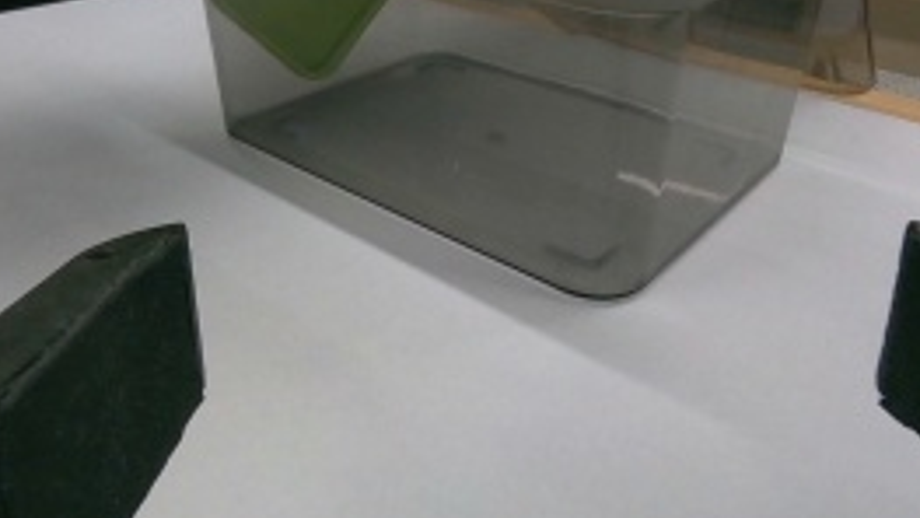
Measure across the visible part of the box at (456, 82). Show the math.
Real size ≈ 25.3 cm
Edge pixels: (214, 55), (787, 121)
Size in pixels = √((787 − 214)² + (121 − 55)²) = 577 px
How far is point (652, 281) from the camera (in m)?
0.270
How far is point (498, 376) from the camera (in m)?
0.227
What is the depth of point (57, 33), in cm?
49.9
